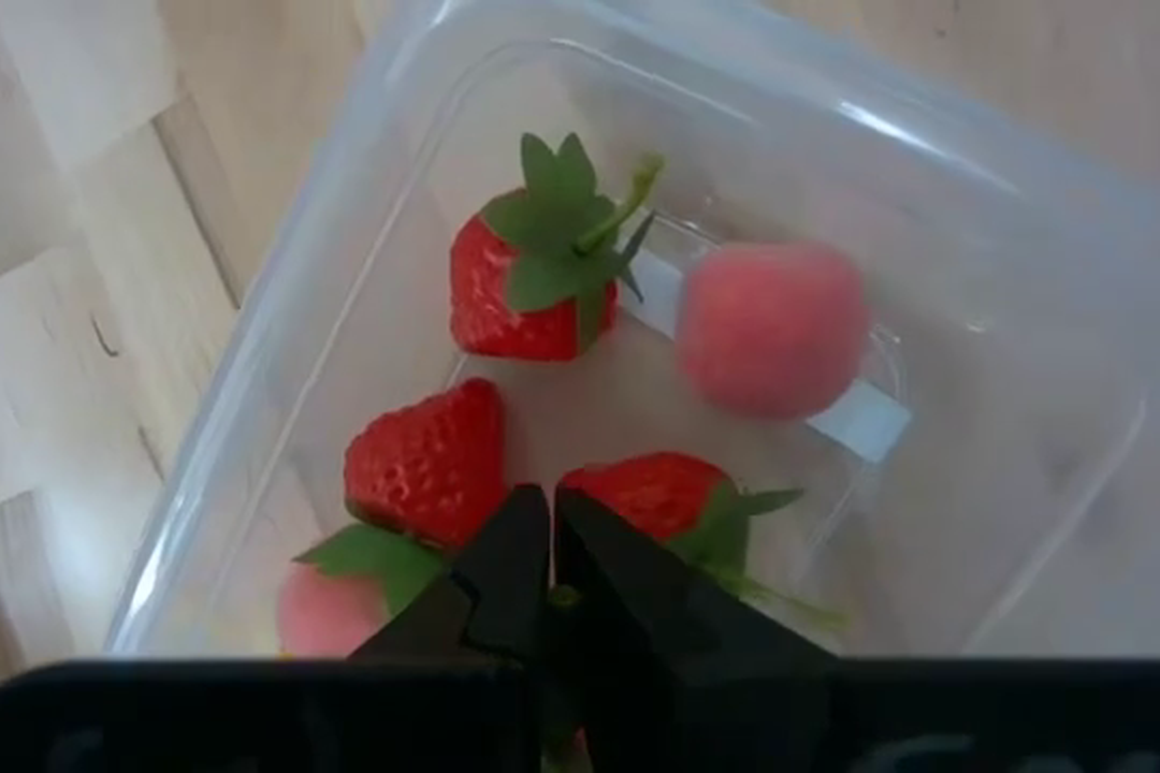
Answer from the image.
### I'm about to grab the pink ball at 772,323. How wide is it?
30 mm

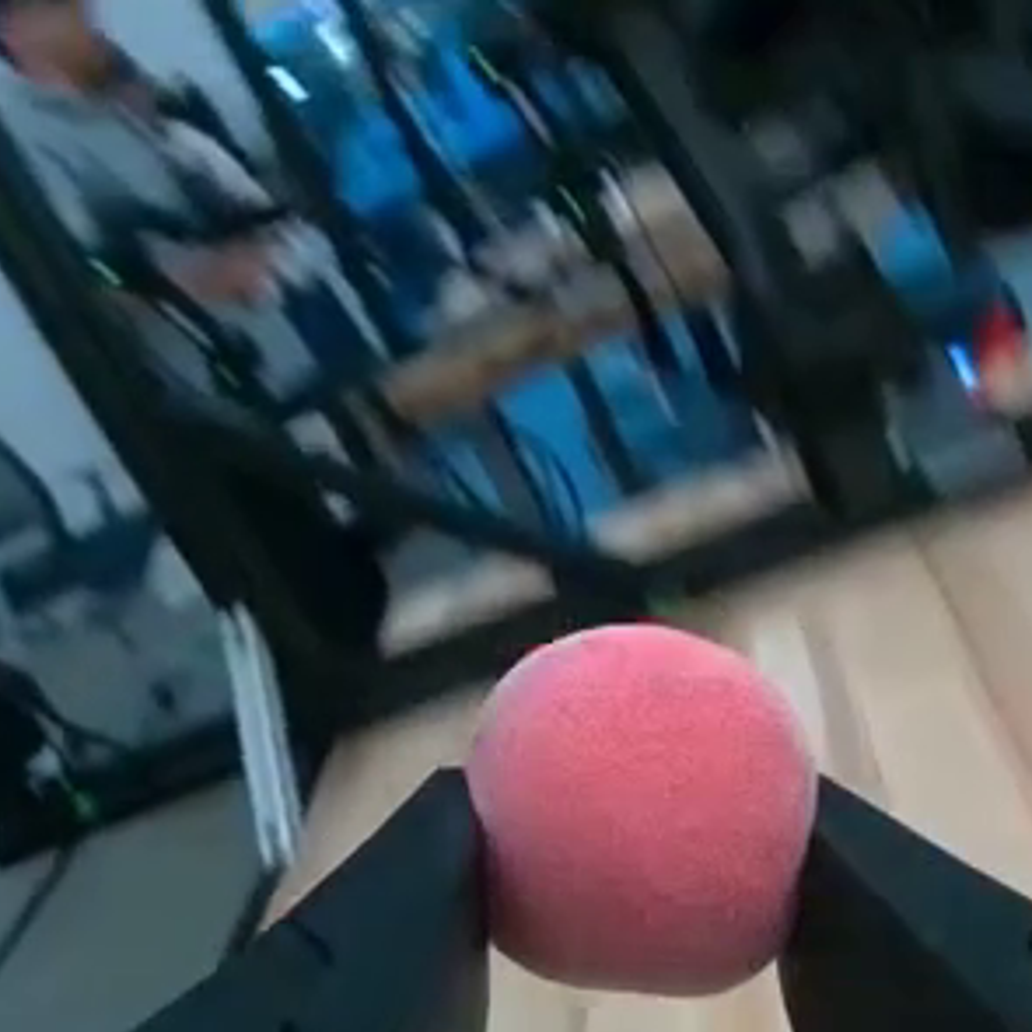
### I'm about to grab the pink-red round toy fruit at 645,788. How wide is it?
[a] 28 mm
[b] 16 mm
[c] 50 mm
[a] 28 mm

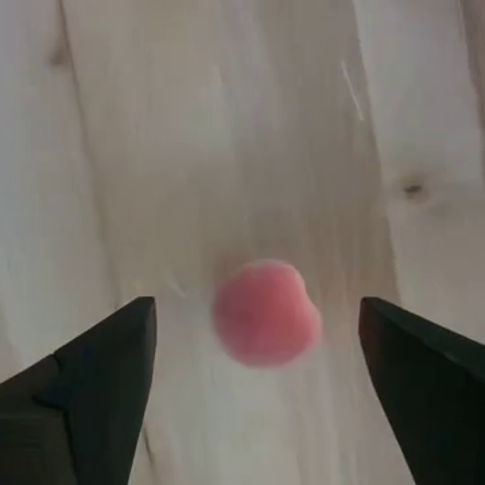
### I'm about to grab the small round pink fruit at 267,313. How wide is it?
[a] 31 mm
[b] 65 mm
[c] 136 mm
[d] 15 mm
[a] 31 mm

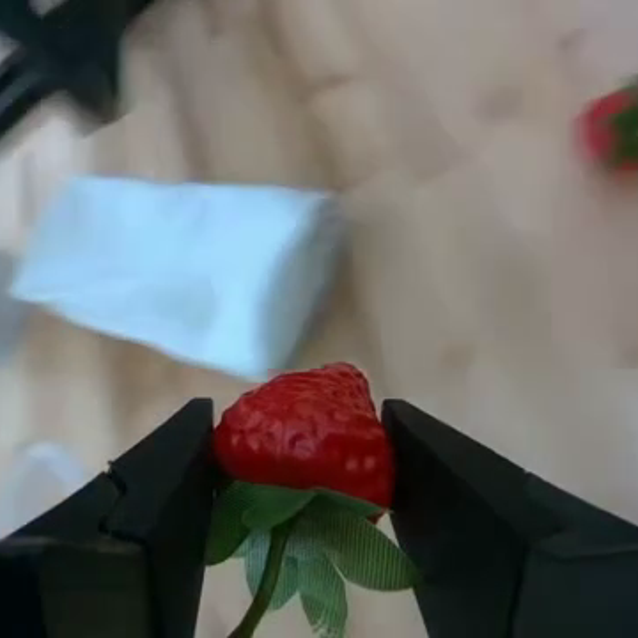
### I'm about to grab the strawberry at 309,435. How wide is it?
27 mm

